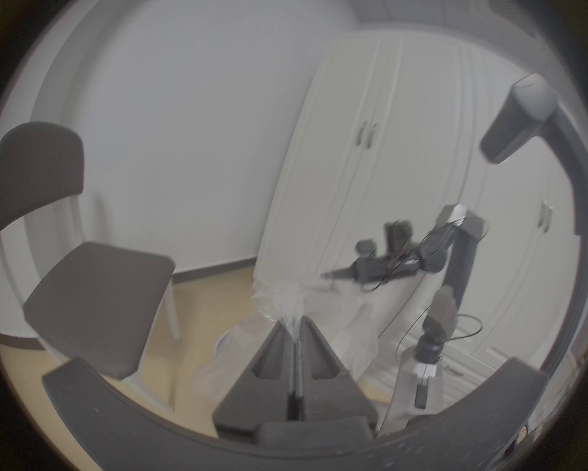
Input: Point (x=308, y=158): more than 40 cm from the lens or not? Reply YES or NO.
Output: YES.
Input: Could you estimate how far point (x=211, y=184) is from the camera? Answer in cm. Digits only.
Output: 76.6
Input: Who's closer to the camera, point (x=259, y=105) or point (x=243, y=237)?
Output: point (x=259, y=105)
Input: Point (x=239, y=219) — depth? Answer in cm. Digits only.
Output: 101.1
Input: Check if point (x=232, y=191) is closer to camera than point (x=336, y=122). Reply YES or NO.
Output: NO.
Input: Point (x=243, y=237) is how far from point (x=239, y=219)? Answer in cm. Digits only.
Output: 15.1
